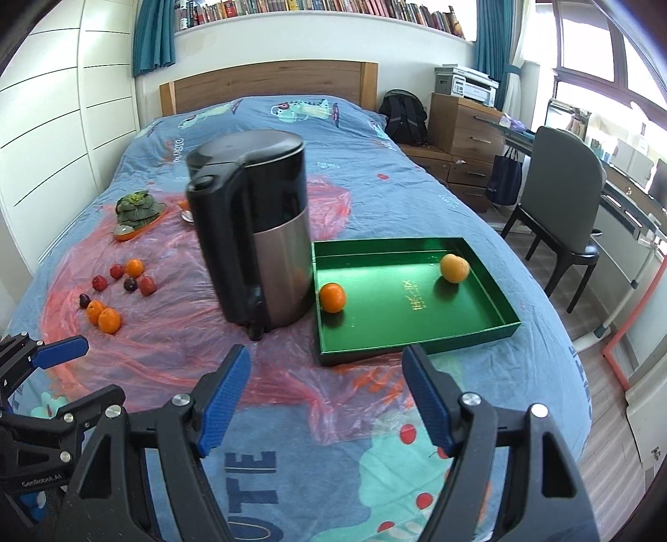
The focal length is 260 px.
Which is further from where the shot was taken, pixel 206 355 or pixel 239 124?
pixel 239 124

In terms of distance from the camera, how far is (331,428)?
23.7 centimetres

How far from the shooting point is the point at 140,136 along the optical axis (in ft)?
3.377

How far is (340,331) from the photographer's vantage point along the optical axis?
341mm

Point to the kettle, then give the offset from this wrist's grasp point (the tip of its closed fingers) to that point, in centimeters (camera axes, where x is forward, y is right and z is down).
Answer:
[254,234], offset (11.8, -7.3, -8.2)

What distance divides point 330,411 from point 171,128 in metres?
1.535

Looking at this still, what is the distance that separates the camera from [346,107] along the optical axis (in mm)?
1242

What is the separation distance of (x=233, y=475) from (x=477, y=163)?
6.714 feet

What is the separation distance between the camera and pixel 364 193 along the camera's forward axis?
66.3 cm

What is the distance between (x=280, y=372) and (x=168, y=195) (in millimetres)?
649

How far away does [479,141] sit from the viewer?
4.498 ft

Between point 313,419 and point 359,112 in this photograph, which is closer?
point 313,419

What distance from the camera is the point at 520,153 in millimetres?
1236

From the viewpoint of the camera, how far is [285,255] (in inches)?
11.26

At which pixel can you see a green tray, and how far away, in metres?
(492, 302), 0.370 metres

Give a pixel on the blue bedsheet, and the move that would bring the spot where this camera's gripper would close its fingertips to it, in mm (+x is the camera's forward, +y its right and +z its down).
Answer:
(267,492), offset (60, -61, 180)

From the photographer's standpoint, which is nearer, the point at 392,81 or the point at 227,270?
the point at 227,270

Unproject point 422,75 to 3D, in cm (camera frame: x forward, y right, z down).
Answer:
(136.9, 72.6, -153.5)

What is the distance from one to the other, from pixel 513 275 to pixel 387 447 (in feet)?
1.291

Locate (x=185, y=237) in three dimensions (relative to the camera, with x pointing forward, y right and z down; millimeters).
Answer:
(484, -300, -90)
